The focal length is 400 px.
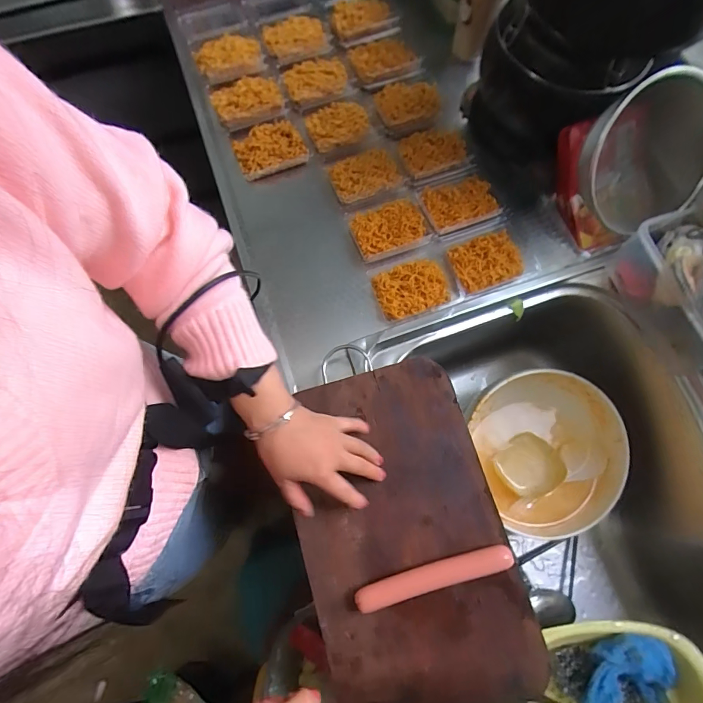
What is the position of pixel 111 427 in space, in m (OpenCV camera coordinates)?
(-0.149, 0.047, 0.248)

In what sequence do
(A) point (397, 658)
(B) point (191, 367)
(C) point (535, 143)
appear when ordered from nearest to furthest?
1. (B) point (191, 367)
2. (A) point (397, 658)
3. (C) point (535, 143)

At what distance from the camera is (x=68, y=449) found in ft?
0.70

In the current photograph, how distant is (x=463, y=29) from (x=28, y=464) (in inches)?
30.90

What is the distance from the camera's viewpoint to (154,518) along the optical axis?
0.34 m

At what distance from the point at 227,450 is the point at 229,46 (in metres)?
0.94

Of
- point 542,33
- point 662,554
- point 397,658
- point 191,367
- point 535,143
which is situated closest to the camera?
point 191,367

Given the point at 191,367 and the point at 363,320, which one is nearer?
the point at 191,367

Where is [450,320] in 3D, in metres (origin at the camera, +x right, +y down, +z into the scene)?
(0.132, -0.041, 0.529)

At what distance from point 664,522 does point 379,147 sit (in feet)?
2.29

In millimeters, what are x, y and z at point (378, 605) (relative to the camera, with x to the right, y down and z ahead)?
(27, 255, 399)

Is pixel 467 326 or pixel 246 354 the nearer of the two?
pixel 246 354

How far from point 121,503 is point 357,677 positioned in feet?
0.99

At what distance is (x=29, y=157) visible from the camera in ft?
0.67

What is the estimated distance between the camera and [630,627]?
0.48m

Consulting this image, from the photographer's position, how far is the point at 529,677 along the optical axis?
1.283ft

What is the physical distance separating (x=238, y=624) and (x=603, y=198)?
1246 mm

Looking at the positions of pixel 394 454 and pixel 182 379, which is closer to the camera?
pixel 182 379

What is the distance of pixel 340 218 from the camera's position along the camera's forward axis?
56.4 centimetres

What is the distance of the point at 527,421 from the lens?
0.63 meters

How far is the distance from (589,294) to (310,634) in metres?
0.57

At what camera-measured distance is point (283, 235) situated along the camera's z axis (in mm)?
564

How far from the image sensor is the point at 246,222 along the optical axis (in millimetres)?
569
